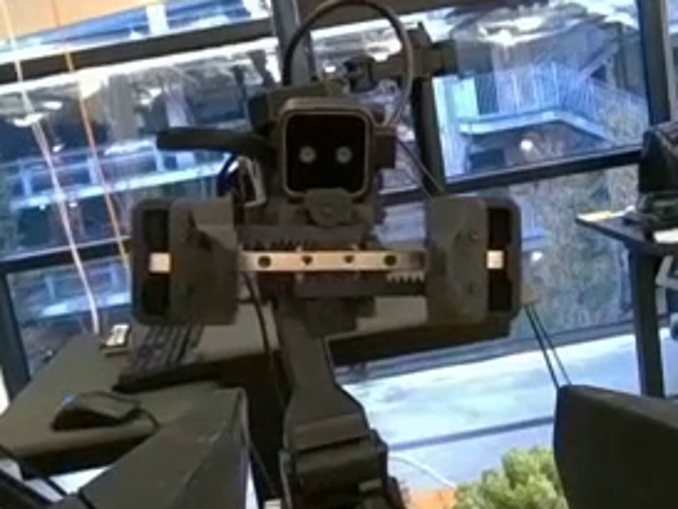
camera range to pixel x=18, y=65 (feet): 11.8
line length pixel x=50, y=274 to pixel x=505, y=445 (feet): 7.2
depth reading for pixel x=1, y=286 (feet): 12.2
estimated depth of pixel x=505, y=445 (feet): 9.8
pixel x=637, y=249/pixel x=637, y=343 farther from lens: pixel x=637, y=343
